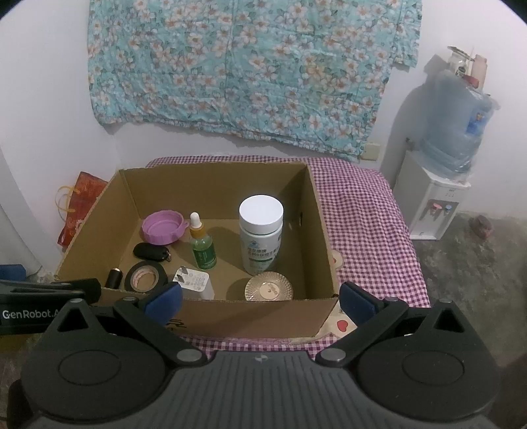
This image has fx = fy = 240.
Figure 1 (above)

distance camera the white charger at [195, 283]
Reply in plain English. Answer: The distance between the lens and the white charger at [195, 283] is 26.7 cm.
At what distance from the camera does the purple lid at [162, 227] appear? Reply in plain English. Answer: Along the camera's viewing axis, the purple lid at [162, 227] is 37.7 cm out.
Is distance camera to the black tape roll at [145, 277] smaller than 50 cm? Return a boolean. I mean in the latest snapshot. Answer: true
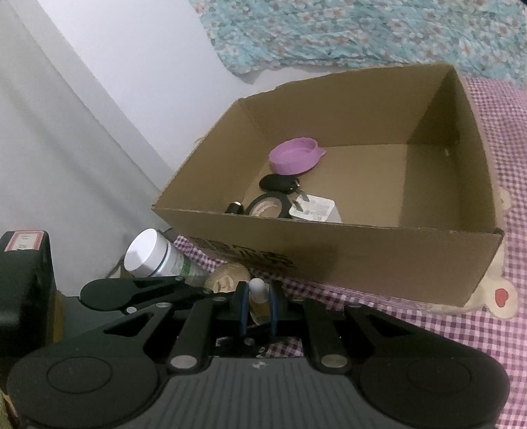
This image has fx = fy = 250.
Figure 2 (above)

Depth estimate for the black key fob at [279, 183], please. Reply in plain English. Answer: The distance between the lens and the black key fob at [279, 183] is 33.4 cm.
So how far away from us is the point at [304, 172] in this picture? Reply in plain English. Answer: The point at [304, 172] sits 34.3 cm from the camera.
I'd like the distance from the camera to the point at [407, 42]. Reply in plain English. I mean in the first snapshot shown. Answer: The estimated depth of the point at [407, 42] from the camera is 59.5 cm.
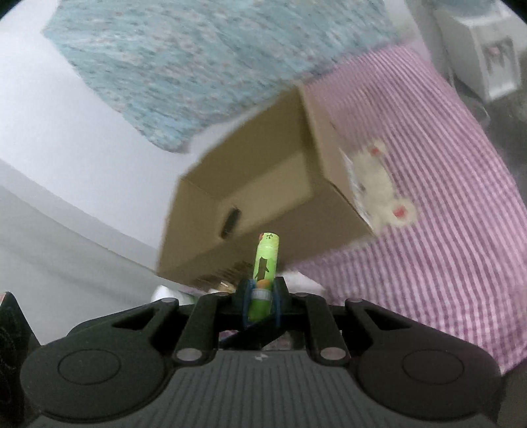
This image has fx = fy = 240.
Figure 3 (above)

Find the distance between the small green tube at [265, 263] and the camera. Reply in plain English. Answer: The distance from the camera to the small green tube at [265, 263] is 13.4 cm.
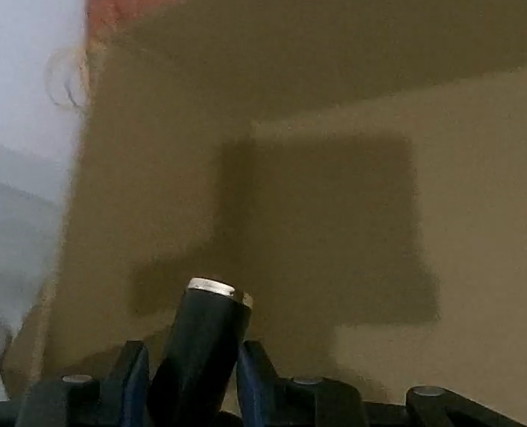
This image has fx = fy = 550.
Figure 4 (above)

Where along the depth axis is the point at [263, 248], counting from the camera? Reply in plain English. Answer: The point at [263, 248] sits 29.5 cm from the camera.
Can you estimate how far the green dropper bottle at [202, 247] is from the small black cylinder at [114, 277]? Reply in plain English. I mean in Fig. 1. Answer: A string stretched from the small black cylinder at [114, 277] to the green dropper bottle at [202, 247] would measure 14.3 cm.
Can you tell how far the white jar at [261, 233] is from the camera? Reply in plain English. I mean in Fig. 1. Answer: Seen from the camera, the white jar at [261, 233] lies at a depth of 26.3 cm.
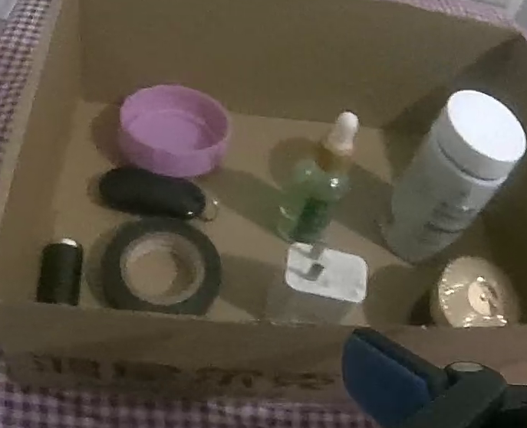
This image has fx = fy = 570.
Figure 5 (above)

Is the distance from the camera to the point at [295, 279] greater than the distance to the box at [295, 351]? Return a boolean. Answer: true
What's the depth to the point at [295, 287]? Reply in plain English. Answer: The point at [295, 287] appears at a camera distance of 27.4 cm.
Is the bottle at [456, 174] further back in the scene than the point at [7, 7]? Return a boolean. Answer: false
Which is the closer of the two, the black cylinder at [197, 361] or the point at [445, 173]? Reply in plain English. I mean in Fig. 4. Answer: In the depth comparison of the black cylinder at [197, 361] and the point at [445, 173], the closer one is the black cylinder at [197, 361].
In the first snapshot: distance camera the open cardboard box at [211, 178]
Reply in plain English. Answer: Looking through the camera, the open cardboard box at [211, 178] is about 35.3 cm away.
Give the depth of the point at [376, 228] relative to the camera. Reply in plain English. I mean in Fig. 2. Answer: The camera sees the point at [376, 228] at a depth of 12.3 cm.
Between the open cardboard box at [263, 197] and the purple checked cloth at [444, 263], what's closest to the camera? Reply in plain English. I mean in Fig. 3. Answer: Of the open cardboard box at [263, 197] and the purple checked cloth at [444, 263], the lower depth value goes to the purple checked cloth.
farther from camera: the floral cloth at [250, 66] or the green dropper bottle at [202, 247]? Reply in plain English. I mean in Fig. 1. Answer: Seen from the camera, of the floral cloth at [250, 66] and the green dropper bottle at [202, 247] the further one is the floral cloth.
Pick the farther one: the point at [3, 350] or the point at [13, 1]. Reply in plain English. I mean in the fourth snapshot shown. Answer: From the camera's viewpoint, the farther of the point at [3, 350] and the point at [13, 1] is the point at [3, 350].
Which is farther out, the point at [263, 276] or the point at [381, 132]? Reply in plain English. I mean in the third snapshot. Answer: Given the point at [263, 276] and the point at [381, 132], the farther one from the lens is the point at [381, 132].
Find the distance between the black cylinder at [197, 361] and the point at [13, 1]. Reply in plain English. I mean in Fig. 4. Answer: The real-world distance between the black cylinder at [197, 361] and the point at [13, 1] is approximately 79.0 cm.
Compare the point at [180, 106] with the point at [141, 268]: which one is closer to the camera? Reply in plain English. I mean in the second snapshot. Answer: Of the point at [180, 106] and the point at [141, 268], the lower depth value goes to the point at [141, 268].
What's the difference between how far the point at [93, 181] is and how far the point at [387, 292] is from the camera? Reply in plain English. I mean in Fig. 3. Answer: The point at [93, 181] is more remote from the camera than the point at [387, 292] by 56.9 cm.
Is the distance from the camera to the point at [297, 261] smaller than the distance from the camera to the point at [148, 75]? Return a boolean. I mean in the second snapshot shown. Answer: true
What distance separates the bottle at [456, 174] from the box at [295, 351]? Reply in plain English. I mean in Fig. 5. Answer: The actual distance between the bottle at [456, 174] and the box at [295, 351] is close to 13.1 cm.
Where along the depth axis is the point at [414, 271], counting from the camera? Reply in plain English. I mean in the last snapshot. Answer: The camera depth at the point at [414, 271] is 34.8 cm.
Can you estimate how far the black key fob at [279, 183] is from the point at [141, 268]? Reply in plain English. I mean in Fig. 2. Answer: The estimated distance from the black key fob at [279, 183] to the point at [141, 268] is 20.0 cm.
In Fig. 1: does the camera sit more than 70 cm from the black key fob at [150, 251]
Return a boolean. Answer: false
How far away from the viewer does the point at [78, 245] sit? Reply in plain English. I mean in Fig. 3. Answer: As far as I can tell, the point at [78, 245] is 92.1 cm from the camera.
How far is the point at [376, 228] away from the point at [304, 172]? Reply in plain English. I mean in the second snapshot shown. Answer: In the real scene, the point at [376, 228] and the point at [304, 172] are separated by 23.0 cm, point to point.
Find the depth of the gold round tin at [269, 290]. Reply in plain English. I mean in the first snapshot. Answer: Seen from the camera, the gold round tin at [269, 290] lies at a depth of 26.6 cm.
